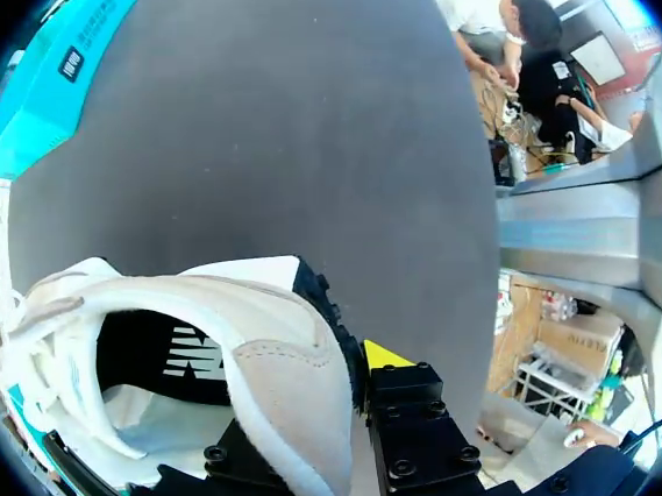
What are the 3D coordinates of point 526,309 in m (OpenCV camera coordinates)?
(1.371, 0.435, 1.294)

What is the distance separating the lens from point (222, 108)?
23.3 centimetres

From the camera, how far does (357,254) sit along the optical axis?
269mm

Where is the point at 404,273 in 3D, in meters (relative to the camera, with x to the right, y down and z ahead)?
(0.086, 0.030, 0.281)

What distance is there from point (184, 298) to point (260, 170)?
0.673ft

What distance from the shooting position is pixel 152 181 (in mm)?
223

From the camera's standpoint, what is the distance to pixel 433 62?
0.908ft

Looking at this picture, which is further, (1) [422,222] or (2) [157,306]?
(1) [422,222]

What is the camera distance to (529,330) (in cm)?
131.9

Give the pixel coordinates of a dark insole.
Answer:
[164, 353]

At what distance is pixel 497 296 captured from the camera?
0.313m

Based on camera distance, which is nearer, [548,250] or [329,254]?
[329,254]

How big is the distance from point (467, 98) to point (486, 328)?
0.364 metres

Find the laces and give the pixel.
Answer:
(40, 365)

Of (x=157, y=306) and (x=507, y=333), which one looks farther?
(x=507, y=333)

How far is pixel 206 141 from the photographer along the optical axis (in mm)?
233

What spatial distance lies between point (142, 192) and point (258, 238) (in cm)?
15.9

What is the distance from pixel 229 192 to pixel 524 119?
2.027 meters

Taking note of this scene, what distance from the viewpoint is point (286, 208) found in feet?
0.832
